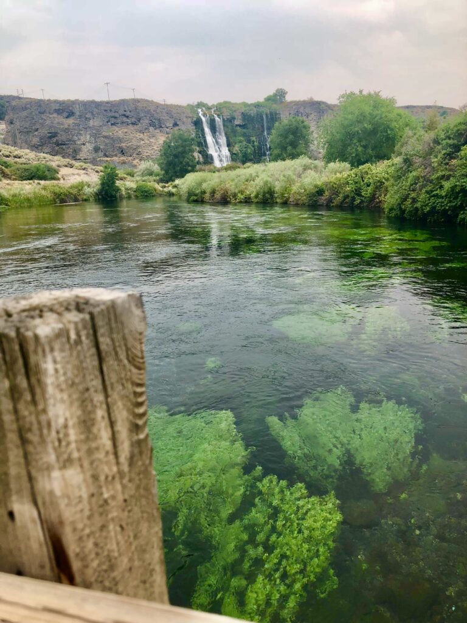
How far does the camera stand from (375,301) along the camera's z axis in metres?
8.59

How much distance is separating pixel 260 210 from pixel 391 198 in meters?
8.61

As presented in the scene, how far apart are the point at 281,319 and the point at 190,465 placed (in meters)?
4.14

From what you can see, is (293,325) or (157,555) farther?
(293,325)

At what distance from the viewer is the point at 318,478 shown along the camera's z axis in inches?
152

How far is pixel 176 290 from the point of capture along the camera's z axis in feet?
32.7

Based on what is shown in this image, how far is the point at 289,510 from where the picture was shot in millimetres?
3486

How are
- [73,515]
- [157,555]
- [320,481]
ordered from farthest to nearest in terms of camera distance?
[320,481] > [157,555] > [73,515]

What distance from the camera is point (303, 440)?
4.42 meters

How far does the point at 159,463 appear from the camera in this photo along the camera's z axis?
163 inches

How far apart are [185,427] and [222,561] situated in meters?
1.79

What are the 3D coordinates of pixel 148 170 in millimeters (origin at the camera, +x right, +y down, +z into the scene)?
(-15636, -25764, 76500)

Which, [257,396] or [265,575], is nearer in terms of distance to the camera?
[265,575]

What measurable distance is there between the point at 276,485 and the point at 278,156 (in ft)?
198

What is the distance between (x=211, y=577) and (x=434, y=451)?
8.19 ft

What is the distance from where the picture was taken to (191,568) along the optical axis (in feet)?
9.93

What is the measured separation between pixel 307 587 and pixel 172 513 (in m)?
1.23

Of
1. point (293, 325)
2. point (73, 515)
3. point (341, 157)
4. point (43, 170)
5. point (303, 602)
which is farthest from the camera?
point (43, 170)

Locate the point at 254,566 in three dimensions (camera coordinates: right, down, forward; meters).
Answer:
(0.15, 1.84, 3.02)

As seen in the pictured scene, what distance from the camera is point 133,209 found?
33.4 meters

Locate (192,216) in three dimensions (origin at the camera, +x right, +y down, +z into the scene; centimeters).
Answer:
(-253, -587, 2580)

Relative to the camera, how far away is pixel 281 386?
5453 mm

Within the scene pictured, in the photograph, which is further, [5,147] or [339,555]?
[5,147]
